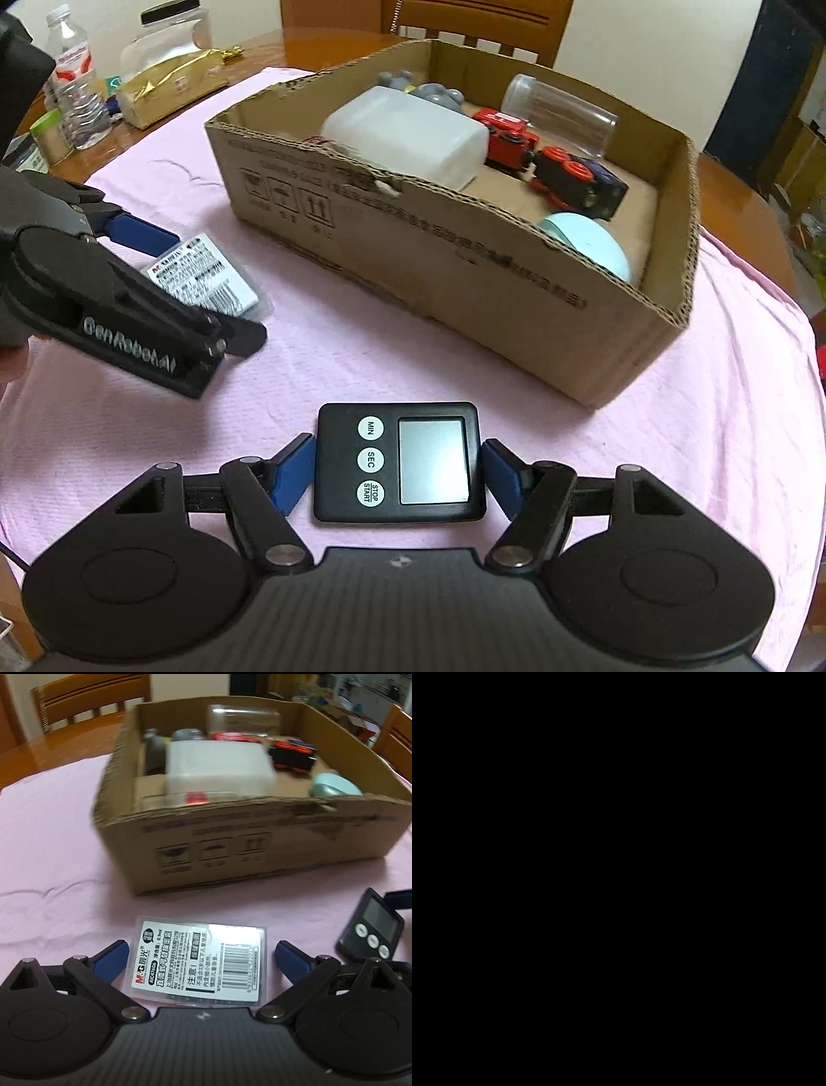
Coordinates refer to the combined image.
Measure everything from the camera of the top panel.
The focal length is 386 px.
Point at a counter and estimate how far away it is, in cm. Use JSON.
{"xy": [330, 46], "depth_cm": 44.9}
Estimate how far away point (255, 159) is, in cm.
16.8
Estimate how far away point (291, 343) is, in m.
0.186
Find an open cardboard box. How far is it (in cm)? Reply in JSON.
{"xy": [464, 258], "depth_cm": 14.3}
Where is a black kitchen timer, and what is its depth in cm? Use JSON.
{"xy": [400, 461], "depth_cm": 14.2}
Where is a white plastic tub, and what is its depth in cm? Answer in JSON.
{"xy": [408, 135], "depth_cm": 18.8}
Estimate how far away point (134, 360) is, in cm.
9.9
